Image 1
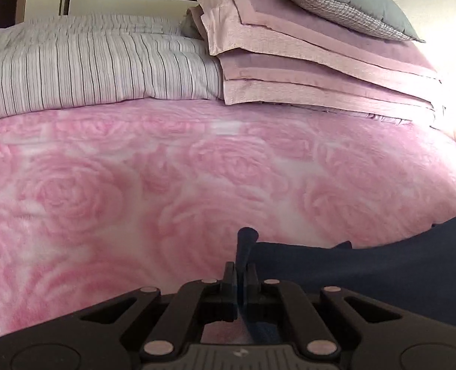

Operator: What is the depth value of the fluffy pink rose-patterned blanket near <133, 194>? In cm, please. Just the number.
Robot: 24.9
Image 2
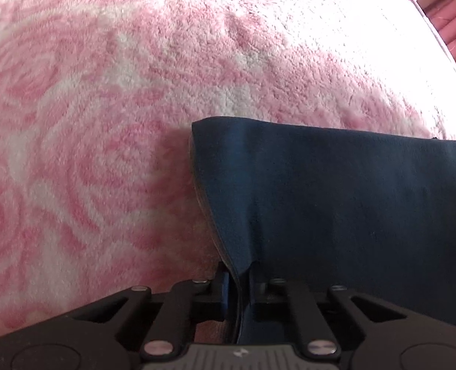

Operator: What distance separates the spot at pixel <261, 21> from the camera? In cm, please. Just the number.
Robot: 21.2
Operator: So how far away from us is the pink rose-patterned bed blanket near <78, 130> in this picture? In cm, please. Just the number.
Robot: 15.4
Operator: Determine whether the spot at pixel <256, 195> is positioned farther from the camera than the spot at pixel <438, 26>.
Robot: no
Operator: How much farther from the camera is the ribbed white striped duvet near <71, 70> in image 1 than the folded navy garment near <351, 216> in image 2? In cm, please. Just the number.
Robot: 20.1
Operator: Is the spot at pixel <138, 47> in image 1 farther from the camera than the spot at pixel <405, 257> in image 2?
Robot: yes
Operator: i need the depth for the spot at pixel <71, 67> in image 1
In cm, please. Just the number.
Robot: 35.7
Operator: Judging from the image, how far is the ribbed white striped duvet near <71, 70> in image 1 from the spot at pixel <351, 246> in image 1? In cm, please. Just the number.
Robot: 44.2
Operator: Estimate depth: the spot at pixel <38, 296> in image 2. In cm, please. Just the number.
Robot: 12.2
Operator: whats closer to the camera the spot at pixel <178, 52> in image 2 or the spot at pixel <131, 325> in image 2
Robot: spot at pixel <131, 325> in image 2
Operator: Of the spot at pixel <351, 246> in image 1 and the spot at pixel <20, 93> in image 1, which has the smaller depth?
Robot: spot at pixel <351, 246> in image 1
